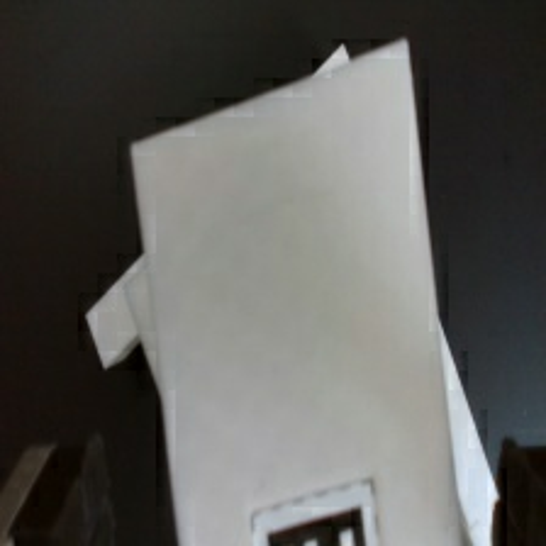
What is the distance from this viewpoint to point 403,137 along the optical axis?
0.078 metres

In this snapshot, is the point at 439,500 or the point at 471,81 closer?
the point at 439,500

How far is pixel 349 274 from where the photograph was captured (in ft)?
0.264

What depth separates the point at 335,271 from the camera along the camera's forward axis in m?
0.081

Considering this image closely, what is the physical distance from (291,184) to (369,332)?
0.079 ft

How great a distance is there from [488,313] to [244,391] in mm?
224

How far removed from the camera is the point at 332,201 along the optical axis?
80 mm

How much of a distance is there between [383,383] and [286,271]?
24mm

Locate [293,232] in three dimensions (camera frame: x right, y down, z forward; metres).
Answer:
(0.004, -0.004, 0.081)

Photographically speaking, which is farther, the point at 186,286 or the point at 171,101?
the point at 171,101

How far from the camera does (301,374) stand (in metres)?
0.082

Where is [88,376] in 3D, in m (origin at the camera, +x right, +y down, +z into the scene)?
(-0.120, 0.039, 0.247)

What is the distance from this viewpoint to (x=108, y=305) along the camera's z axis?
21.6 cm

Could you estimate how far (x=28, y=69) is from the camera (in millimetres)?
247

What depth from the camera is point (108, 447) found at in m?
0.247

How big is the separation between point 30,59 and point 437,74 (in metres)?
0.263

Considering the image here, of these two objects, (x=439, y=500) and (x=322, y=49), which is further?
(x=322, y=49)

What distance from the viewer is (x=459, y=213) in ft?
0.827

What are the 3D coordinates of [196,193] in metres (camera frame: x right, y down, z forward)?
(-0.017, -0.009, 0.082)

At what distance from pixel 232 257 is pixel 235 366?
0.013 meters
